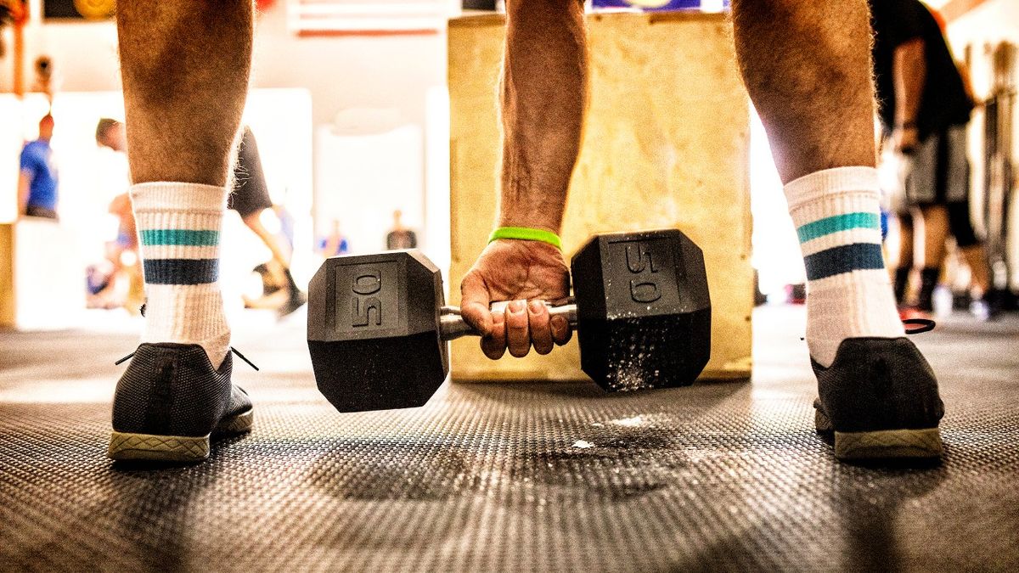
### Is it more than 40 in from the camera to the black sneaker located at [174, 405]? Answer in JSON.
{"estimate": false}

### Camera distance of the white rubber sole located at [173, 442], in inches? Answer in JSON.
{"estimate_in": 32.6}

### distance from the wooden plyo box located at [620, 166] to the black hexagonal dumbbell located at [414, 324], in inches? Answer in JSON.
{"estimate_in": 24.6}

